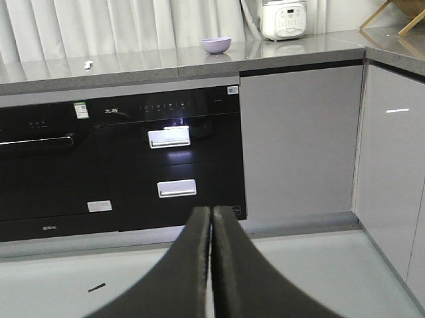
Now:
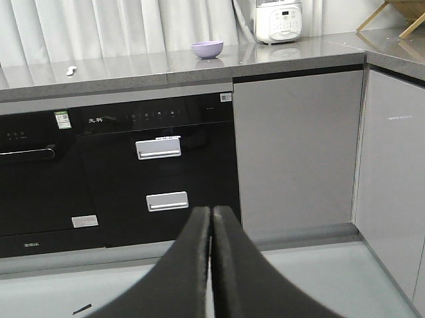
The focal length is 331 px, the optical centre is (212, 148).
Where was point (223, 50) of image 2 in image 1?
[231, 46]
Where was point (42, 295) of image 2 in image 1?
[59, 274]
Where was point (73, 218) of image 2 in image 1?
[89, 203]
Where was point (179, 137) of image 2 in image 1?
[188, 127]
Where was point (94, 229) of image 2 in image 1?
[108, 214]
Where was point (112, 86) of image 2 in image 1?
[127, 79]
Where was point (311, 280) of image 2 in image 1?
[312, 264]
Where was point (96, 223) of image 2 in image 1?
[110, 208]
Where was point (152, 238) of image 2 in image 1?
[162, 224]
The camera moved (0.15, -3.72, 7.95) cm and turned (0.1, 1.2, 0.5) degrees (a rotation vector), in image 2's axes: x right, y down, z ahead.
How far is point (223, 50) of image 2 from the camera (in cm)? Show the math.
In image 1: (231, 46)
Lens distortion: small
Without the rotation = (231, 46) rotated by (-0.1, -1.2, -0.5) degrees = (223, 47)
Disparity in y = 47 − 50 = -3 px, too small to triangulate
Depth ≈ 152.8 cm
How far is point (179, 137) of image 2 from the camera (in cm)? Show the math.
In image 1: (188, 127)
Lens distortion: small
Without the rotation = (188, 127) rotated by (-0.1, -1.2, -0.5) degrees = (181, 128)
Disparity in y = 128 − 137 = -9 px, too small to triangulate
Depth ≈ 123.6 cm
